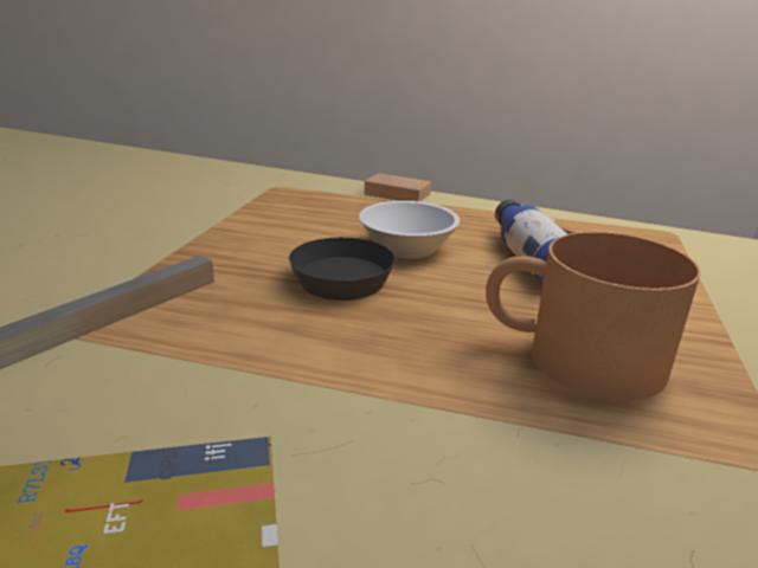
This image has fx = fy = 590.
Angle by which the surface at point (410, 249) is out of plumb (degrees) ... 36°
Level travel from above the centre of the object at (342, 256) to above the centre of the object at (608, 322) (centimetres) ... 22.0 centimeters
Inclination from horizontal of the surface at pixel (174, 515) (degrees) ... 0°
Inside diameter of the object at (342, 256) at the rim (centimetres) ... 8.9 centimeters
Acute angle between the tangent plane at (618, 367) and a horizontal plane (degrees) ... 90°
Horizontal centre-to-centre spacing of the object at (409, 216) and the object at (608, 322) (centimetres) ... 23.1 centimeters
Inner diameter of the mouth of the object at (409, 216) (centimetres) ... 8.8 centimeters
